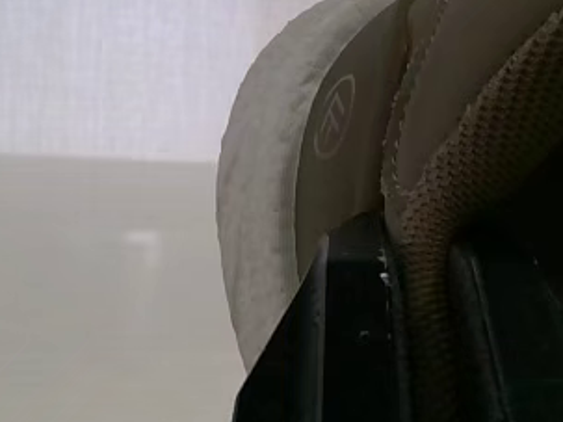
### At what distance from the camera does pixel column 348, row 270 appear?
7.4 centimeters

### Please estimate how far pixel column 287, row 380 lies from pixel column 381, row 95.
4.4 centimeters

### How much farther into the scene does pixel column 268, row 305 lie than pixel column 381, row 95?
3.1 centimeters

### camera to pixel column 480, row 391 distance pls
6.5 centimeters

